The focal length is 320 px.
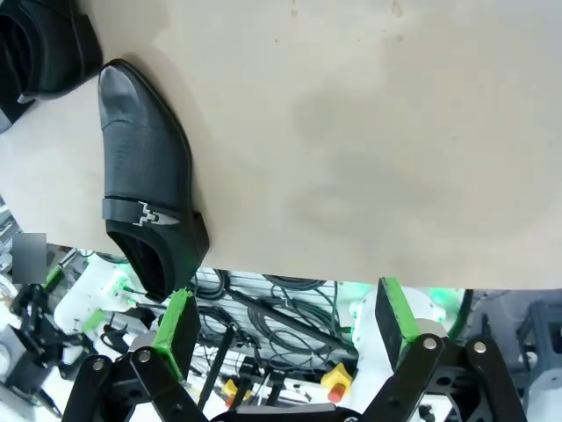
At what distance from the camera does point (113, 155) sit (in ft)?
0.97

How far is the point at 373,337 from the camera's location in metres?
0.49

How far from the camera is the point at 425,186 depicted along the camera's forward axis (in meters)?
0.26

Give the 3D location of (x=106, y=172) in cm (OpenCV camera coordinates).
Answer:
(-18.9, -5.0, 30.5)

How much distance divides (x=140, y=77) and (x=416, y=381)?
32.0 centimetres

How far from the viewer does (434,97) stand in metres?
0.21

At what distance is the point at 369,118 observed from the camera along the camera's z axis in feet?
0.80

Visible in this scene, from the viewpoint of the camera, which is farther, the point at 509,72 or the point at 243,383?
the point at 243,383

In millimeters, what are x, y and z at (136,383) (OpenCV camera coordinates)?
(-47, 53, 86)

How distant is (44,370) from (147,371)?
360 mm

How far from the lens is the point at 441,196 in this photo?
0.26 m

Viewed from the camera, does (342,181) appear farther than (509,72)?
Yes

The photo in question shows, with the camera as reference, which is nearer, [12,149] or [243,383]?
[12,149]

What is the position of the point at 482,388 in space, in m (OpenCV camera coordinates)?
(0.058, 0.049, 0.071)

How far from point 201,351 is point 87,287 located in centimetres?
41.9

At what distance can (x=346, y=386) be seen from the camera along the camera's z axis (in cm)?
70.4

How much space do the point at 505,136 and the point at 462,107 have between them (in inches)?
1.79

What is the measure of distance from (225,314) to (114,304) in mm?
348

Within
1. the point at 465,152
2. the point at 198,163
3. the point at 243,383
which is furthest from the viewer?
the point at 243,383

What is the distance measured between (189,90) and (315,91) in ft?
0.41

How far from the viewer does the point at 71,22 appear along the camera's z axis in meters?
0.23

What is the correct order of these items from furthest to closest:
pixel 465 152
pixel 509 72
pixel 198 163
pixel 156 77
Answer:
pixel 198 163 > pixel 156 77 > pixel 465 152 > pixel 509 72

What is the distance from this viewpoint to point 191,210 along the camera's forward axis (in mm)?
359
